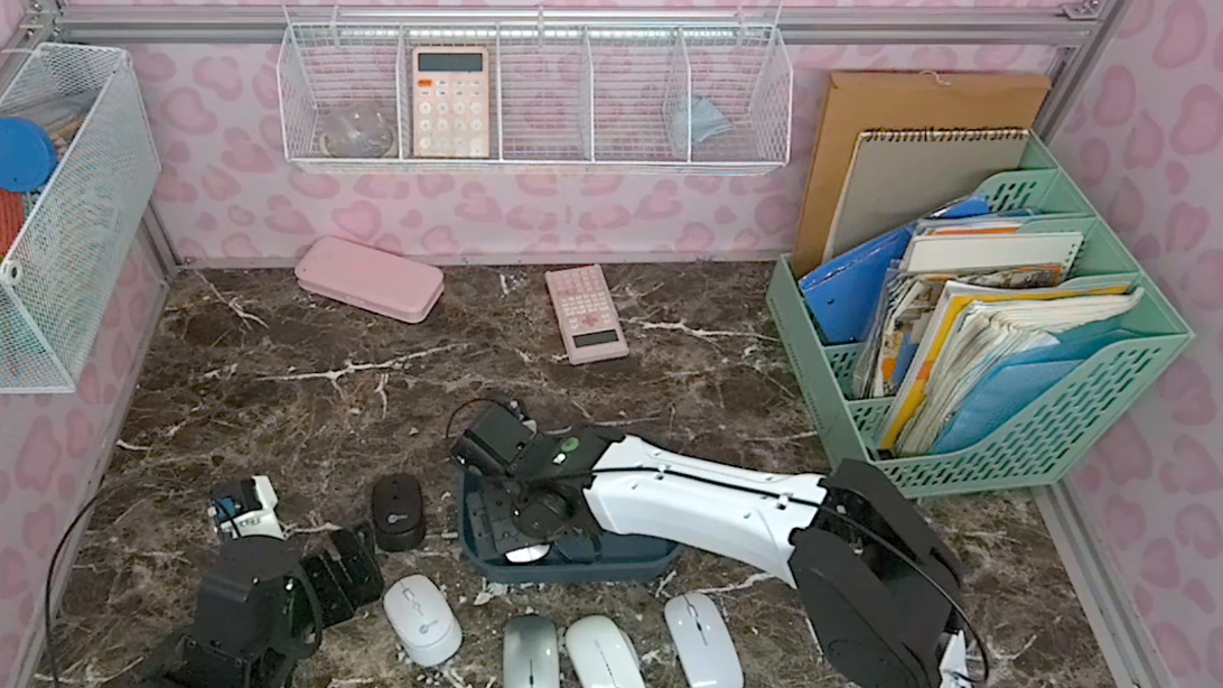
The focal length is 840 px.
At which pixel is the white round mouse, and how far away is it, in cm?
(418, 612), 87.1 cm
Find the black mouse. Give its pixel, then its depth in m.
(398, 500), 0.957 m
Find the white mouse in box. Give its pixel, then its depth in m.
(703, 643), 0.852 m
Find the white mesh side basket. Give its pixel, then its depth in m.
(33, 322), 0.738 m
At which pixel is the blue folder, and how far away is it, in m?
(838, 298), 1.021 m
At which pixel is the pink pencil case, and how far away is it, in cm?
(347, 271), 120.0 cm
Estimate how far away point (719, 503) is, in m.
0.572
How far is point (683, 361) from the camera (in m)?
1.112
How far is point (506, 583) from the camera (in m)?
0.916
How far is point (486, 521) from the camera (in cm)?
84.3
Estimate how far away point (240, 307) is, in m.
1.181
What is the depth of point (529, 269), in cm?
122.6
